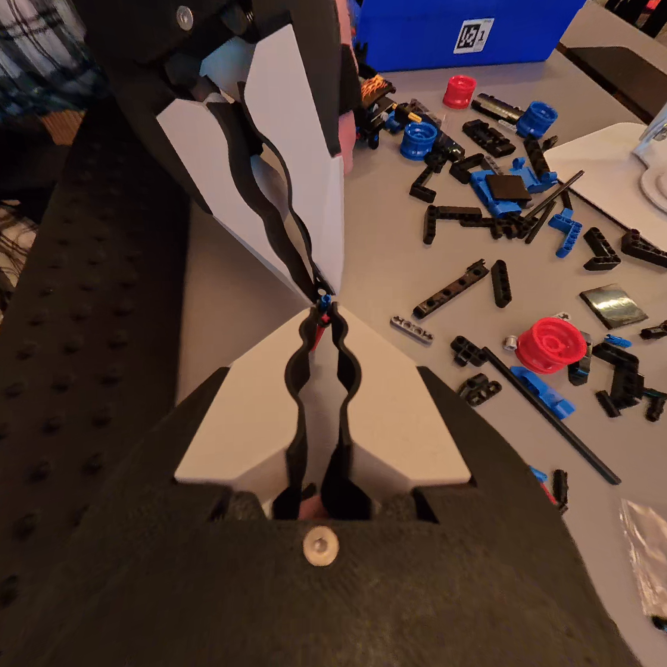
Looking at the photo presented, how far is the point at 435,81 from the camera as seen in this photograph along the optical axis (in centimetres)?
38.6

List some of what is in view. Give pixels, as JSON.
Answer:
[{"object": "red axle", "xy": [320, 334]}]

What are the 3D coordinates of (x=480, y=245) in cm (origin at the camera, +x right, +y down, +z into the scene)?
(11.9, -7.0, 24.9)

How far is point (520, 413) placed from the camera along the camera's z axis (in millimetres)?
182

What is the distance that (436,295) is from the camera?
21.1cm

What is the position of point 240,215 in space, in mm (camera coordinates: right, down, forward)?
(-42, -53, 135)

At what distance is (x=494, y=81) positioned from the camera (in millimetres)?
393

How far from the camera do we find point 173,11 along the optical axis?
0.328 feet

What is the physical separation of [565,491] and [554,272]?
16.1cm

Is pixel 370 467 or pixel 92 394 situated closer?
pixel 370 467

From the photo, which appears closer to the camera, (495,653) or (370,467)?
(495,653)

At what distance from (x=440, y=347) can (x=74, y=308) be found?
22.7 cm

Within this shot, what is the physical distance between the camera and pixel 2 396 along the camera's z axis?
0.147 metres

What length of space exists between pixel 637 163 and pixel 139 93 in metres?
0.431

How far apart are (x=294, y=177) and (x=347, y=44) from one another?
0.053 meters

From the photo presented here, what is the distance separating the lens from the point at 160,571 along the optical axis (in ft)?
0.146

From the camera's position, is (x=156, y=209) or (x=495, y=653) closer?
(x=495, y=653)

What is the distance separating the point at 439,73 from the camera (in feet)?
1.301
